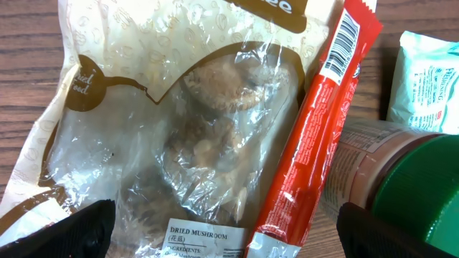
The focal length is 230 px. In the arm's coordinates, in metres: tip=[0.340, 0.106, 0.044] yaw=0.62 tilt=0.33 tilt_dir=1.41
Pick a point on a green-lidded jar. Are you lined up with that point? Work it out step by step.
Green-lidded jar: pixel (417, 199)
Spot straight below the gripper: (215, 186)
Gap right in the image ≈ 0.061 m
Gap up in the image ≈ 0.013 m, ignoring height (the point only appears below the landing spot because of the viewpoint)
Image right, in the arm's axes = (cos(yaw), sin(yaw)) = (cos(0.62), sin(0.62)) = (0.814, 0.581)
Image up, in the arm's axes = (-sin(yaw), cos(yaw)) = (-0.581, 0.814)
Move = gap right × image right + gap up × image up = 0.061 × (0.814, 0.581) + 0.013 × (-0.581, 0.814) = (0.042, 0.046) m
New position = tip + move = (0.340, 0.106) + (0.042, 0.046) = (0.382, 0.152) m
Distance to move = √(0.042² + 0.046²) = 0.062 m
Lined up (within 0.02 m)? 0.062 ≥ 0.02, so no
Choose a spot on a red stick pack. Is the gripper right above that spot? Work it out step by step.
Red stick pack: pixel (282, 226)
Spot straight below the gripper: (215, 186)
Gap right in the image ≈ 0.031 m
Gap up in the image ≈ -0.018 m
Image right, in the arm's axes = (cos(yaw), sin(yaw)) = (cos(0.62), sin(0.62)) = (0.814, 0.581)
Image up, in the arm's axes = (-sin(yaw), cos(yaw)) = (-0.581, 0.814)
Move = gap right × image right + gap up × image up = 0.031 × (0.814, 0.581) + (-0.018) × (-0.581, 0.814) = (0.036, 0.003) m
New position = tip + move = (0.340, 0.106) + (0.036, 0.003) = (0.376, 0.109) m
Distance to move = √(0.036² + 0.003²) = 0.036 m
Lined up (within 0.02 m)? 0.036 ≥ 0.02, so no
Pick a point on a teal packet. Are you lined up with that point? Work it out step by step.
Teal packet: pixel (424, 96)
Spot straight below the gripper: (215, 186)
Gap right in the image ≈ 0.128 m
Gap up in the image ≈ 0.045 m
Image right, in the arm's axes = (cos(yaw), sin(yaw)) = (cos(0.62), sin(0.62)) = (0.814, 0.581)
Image up, in the arm's axes = (-sin(yaw), cos(yaw)) = (-0.581, 0.814)
Move = gap right × image right + gap up × image up = 0.128 × (0.814, 0.581) + 0.045 × (-0.581, 0.814) = (0.078, 0.111) m
New position = tip + move = (0.340, 0.106) + (0.078, 0.111) = (0.418, 0.217) m
Distance to move = √(0.078² + 0.111²) = 0.136 m
Lined up (within 0.02 m)? 0.136 ≥ 0.02, so no
